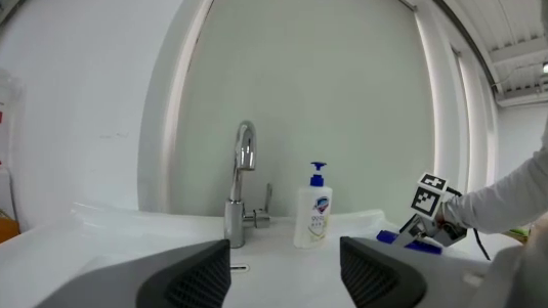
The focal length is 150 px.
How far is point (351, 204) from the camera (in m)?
0.623
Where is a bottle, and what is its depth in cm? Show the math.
Location: (314, 200)
Edges: (310, 247), (318, 162)
Size in pixels = √((318 - 310)² + (247 - 162)²) = 85 px
Actual size ≈ 19.6 cm
Distance = focal length · actual size / size in pixels = 150 · 19.6 / 85 = 34.6 cm
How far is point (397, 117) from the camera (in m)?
0.688
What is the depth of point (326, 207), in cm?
33.4
